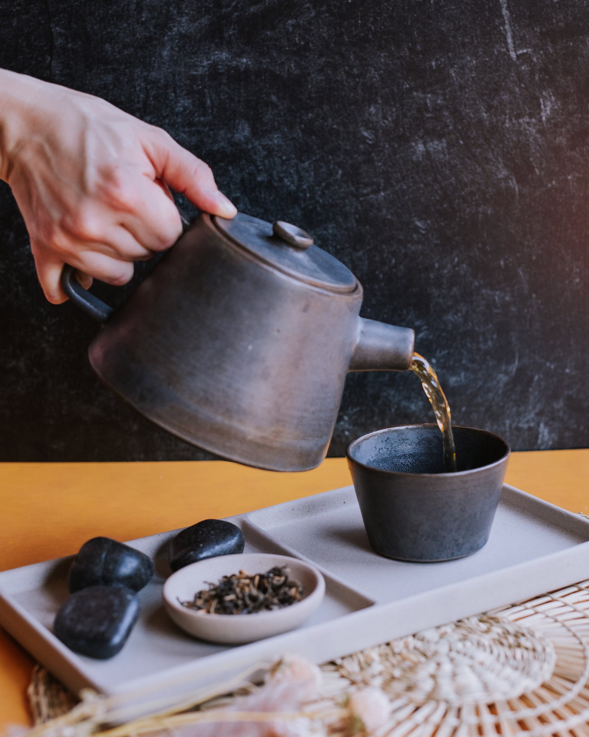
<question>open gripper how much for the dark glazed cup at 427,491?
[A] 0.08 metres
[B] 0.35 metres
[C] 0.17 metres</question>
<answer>A</answer>
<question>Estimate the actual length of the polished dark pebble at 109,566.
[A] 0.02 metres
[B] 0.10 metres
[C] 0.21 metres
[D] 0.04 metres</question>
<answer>D</answer>
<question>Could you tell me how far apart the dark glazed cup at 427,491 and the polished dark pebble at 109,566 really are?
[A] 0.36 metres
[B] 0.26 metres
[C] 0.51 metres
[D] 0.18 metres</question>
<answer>D</answer>
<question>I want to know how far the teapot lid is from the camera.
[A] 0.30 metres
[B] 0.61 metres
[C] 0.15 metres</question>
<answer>B</answer>
